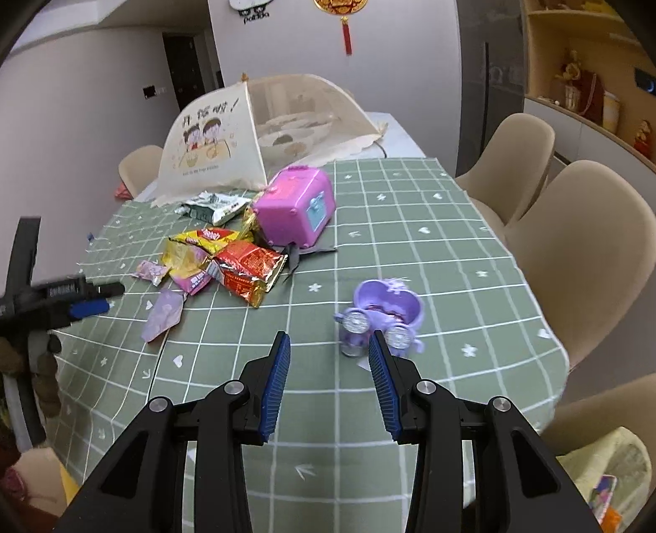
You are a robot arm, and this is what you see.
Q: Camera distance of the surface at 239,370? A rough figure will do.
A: About 22 cm.
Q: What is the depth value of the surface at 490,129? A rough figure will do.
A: About 117 cm.
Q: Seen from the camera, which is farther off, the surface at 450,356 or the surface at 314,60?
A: The surface at 314,60.
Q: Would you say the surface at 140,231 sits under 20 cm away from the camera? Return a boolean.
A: False
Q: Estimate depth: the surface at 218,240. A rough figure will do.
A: About 35 cm.
